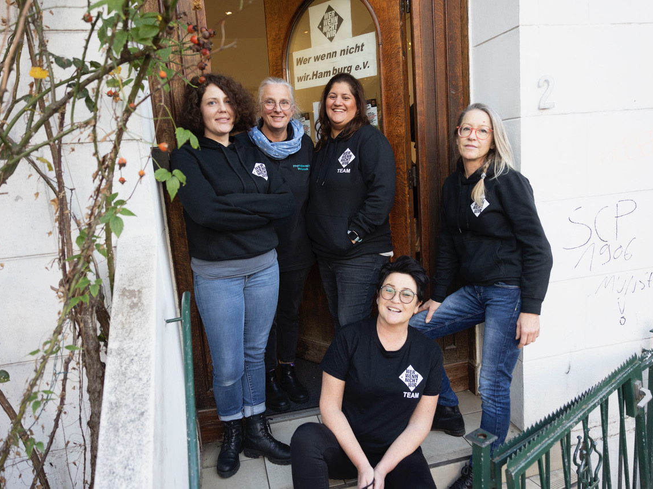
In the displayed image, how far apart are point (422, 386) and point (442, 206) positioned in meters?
0.97

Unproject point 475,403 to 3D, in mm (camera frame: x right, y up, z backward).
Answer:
(888, -947, -2855)

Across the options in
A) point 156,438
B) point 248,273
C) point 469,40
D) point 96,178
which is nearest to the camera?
point 156,438

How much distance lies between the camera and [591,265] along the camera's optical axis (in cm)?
262

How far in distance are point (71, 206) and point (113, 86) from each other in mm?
575

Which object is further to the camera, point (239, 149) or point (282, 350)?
point (282, 350)

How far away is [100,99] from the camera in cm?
178

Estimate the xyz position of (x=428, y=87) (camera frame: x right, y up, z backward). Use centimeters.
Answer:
(58, 90, -275)

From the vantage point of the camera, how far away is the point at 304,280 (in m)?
2.80

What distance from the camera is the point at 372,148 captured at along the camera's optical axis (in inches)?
95.4

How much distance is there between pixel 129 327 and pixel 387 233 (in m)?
1.41

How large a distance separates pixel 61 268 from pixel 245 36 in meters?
5.14

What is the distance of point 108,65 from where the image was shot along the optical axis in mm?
1337

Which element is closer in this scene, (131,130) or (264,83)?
(131,130)

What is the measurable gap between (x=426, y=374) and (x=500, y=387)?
46 cm

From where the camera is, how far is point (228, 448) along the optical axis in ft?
7.70

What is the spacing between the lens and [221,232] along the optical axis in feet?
6.99

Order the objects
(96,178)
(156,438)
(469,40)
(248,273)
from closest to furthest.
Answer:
(156,438), (96,178), (248,273), (469,40)

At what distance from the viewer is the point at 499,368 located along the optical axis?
2.27 metres

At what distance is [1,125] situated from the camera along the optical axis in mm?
1585

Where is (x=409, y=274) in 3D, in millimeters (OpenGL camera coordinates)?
(366, -132, -2115)

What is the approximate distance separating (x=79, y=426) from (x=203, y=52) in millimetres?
1529

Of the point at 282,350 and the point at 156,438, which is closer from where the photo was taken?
the point at 156,438
